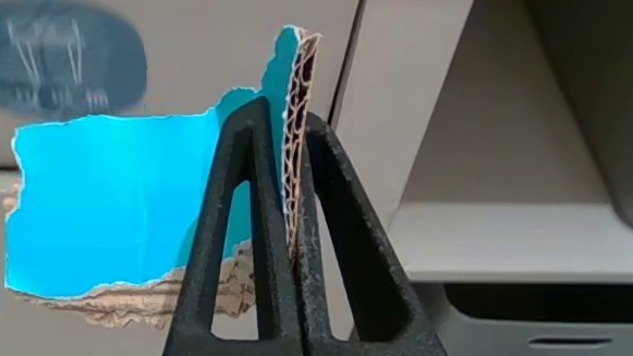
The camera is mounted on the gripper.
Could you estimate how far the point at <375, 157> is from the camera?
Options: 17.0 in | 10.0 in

17.0 in

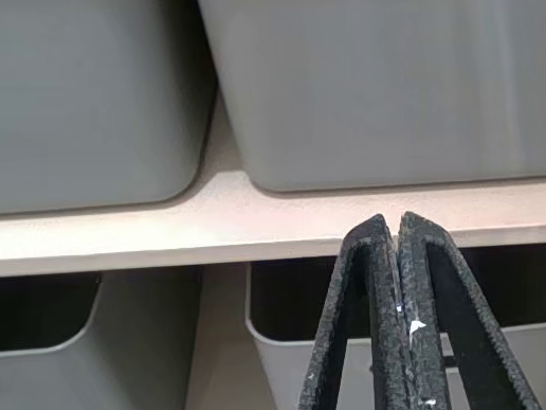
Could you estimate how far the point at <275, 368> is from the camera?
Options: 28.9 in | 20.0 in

20.0 in

